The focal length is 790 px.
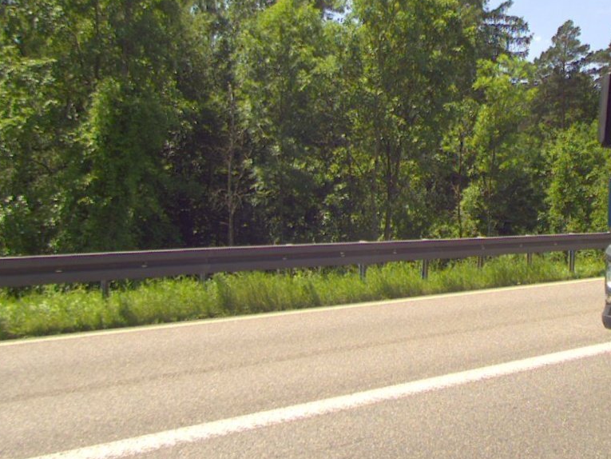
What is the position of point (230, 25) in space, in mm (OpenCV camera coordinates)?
(-3001, -7869, 31831)

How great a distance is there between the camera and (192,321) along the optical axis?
364 inches

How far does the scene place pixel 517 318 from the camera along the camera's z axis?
9337 millimetres

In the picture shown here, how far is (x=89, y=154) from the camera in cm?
1973

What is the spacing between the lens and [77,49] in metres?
23.7

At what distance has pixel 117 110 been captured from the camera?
64.0 ft

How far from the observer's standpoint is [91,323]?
893cm

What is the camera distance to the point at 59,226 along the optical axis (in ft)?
67.2

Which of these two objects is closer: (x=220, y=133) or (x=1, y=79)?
(x=1, y=79)

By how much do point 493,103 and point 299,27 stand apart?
38.0ft

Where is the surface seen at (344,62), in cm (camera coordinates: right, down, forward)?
(117, -477, 2336)

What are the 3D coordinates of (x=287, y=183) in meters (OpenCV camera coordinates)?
(-0.54, -1.43, 25.72)

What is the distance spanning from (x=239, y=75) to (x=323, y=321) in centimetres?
1842

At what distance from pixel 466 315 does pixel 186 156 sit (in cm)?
2612

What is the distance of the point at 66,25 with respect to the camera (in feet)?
77.0

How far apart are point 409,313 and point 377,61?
49.3ft

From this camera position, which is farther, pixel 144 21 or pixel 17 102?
pixel 17 102

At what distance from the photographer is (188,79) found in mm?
32683

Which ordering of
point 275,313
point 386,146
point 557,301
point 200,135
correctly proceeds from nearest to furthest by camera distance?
point 275,313 < point 557,301 < point 386,146 < point 200,135

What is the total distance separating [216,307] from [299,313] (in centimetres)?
103

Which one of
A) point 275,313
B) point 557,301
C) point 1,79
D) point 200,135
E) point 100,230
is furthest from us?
point 200,135

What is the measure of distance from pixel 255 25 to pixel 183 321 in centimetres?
1813

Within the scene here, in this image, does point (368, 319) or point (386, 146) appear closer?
point (368, 319)
